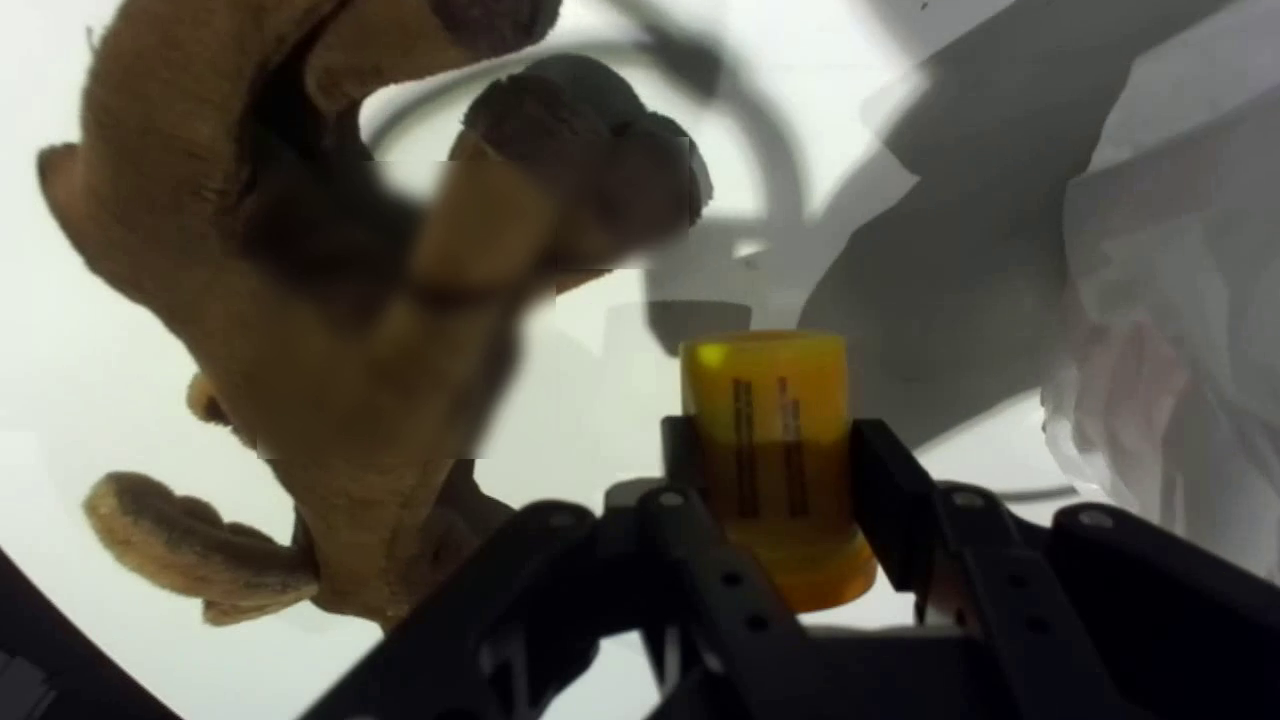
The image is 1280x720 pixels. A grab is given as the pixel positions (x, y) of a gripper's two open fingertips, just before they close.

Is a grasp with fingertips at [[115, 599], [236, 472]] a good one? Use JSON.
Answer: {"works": true}

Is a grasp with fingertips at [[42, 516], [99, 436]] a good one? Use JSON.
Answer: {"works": false, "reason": "misses"}

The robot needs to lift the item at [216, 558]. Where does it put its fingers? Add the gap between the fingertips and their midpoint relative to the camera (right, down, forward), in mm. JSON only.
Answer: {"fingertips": [[145, 606], [242, 476]], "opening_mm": 56, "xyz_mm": [-115, 46, 187]}

